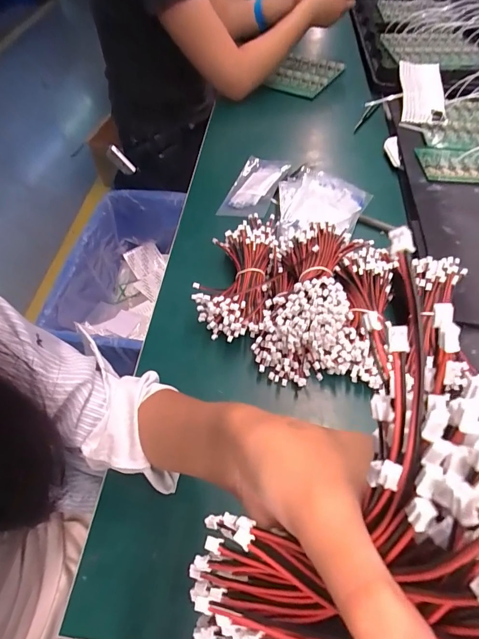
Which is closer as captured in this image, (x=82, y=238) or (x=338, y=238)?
(x=338, y=238)

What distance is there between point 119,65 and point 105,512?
2.617ft

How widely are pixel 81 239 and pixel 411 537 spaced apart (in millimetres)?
780

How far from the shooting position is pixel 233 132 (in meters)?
0.753

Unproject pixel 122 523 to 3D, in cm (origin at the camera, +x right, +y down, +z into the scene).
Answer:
(-11.1, 19.3, 35.6)

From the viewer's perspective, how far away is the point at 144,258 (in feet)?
3.008

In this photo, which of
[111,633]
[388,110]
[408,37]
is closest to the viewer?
[111,633]

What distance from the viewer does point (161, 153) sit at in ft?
2.746

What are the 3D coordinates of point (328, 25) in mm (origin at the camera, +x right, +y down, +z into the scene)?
(181, -597, 763)

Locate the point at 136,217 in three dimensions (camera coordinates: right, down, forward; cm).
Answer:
(-23.9, -23.6, 87.0)

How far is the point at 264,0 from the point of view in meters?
1.038

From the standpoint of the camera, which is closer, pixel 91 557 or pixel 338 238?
pixel 91 557

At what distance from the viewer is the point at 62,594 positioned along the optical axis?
388 millimetres

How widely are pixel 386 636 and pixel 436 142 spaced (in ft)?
2.398

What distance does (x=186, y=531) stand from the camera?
352mm

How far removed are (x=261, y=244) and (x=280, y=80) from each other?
0.529 m

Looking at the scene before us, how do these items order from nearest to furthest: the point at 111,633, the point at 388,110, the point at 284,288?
the point at 111,633, the point at 284,288, the point at 388,110

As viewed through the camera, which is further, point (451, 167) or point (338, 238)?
point (451, 167)

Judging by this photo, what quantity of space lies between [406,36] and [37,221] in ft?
5.157

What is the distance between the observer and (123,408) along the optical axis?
0.312 metres

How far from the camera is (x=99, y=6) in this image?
684 mm

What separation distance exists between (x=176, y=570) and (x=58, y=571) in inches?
5.78

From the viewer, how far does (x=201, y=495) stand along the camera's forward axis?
1.241ft
